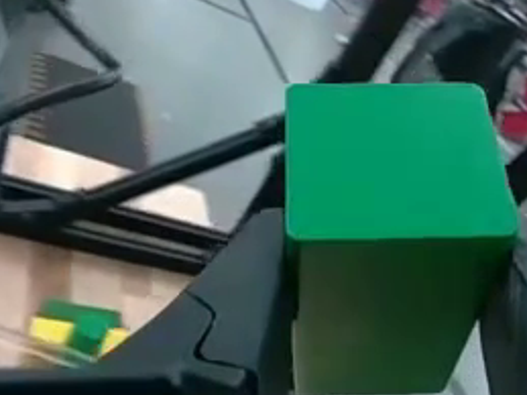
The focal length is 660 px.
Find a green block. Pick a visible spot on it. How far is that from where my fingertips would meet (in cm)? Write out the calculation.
Where the fingertips would meet: at (375, 245), depth ≈ 11.0 cm
Green block: at (395, 237), depth ≈ 8.7 cm
Forward = object depth − fingertip depth = 8.7 − 11.0 = -2.3 cm
Right of the fingertips ≈ 0.1 cm
Down from the fingertips ≈ -0.5 cm
Straight-line distance = √(forward² + right² + down²) = √((-2.3)² + 0.1² + (-0.5)²) = 2.4 cm
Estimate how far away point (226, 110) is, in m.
3.387
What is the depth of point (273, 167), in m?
0.730
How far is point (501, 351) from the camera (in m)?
0.088
